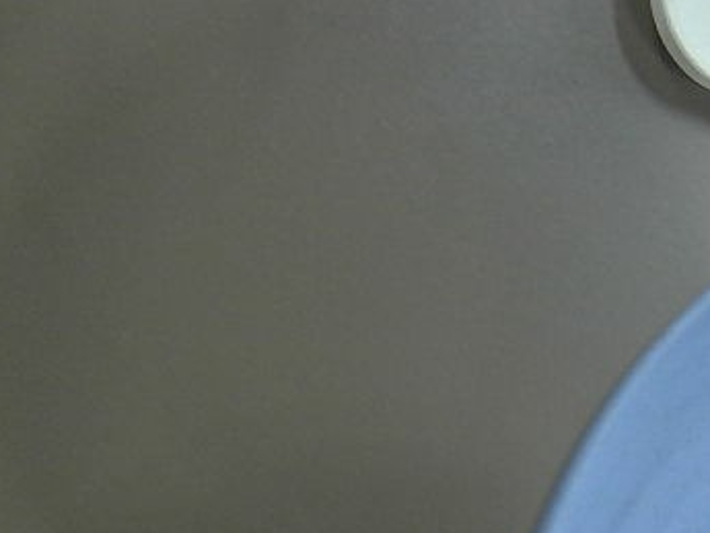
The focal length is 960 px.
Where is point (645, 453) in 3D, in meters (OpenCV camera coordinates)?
(0.055, 0.035, 0.176)

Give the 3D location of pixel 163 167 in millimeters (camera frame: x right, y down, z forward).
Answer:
(-50, -26, 259)

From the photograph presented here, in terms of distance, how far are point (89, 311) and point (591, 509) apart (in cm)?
14.0

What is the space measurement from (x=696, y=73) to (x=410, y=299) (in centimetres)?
12.9

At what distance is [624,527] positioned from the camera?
0.17 metres

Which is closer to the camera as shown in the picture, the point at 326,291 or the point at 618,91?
the point at 326,291

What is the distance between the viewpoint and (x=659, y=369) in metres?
0.17

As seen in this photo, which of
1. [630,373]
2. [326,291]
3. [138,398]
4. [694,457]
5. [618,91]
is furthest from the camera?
[618,91]

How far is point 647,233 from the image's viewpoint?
1.024 feet

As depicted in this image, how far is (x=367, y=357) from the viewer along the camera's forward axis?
273 millimetres

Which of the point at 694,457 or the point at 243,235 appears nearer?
the point at 694,457

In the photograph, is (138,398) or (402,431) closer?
(138,398)

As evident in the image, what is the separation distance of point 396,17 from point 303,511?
146 mm

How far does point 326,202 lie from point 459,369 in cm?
6.3

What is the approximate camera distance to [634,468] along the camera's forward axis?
0.572 ft

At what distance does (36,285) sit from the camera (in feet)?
0.80

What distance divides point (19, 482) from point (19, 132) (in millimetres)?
87

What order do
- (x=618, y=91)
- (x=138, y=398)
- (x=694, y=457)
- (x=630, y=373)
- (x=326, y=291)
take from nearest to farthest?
(x=630, y=373)
(x=694, y=457)
(x=138, y=398)
(x=326, y=291)
(x=618, y=91)

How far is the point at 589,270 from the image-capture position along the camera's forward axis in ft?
0.99

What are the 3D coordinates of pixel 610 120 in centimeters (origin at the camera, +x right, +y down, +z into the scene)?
(8.3, -4.8, 31.2)

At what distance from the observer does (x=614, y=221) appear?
0.31 meters

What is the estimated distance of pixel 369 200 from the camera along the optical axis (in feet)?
0.92

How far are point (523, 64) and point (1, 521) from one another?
0.20 metres
